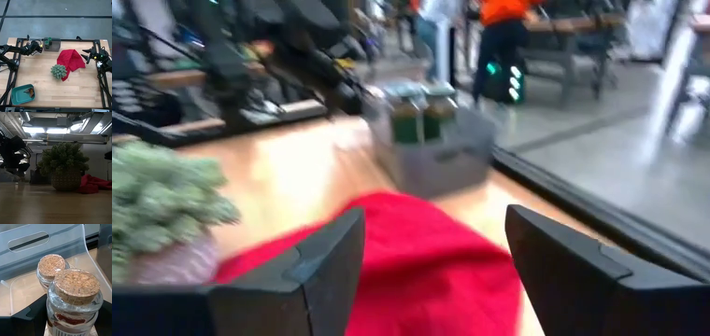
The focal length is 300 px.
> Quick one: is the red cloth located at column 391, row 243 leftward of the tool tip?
yes
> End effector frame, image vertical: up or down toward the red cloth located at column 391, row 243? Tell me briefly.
The answer is down.
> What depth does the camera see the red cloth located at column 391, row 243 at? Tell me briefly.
Roughly 10.1 inches.
